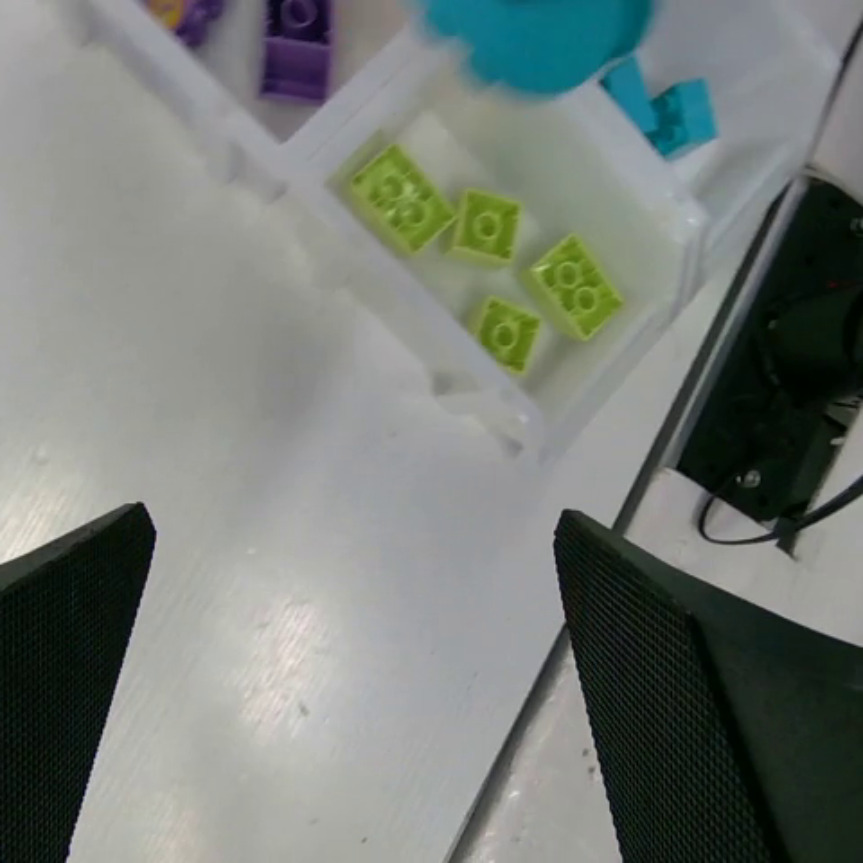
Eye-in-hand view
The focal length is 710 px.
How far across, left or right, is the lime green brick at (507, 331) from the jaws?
That's 6.9 centimetres to the right.
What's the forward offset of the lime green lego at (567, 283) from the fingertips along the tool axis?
Approx. 21.3 centimetres.
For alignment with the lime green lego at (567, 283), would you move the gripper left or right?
I'd say right.
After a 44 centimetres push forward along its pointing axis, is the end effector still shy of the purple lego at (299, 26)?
No.
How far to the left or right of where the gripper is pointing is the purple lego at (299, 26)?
Roughly 3.2 centimetres to the left for the purple lego at (299, 26).
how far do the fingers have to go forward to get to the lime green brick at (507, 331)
Roughly 18.7 centimetres.
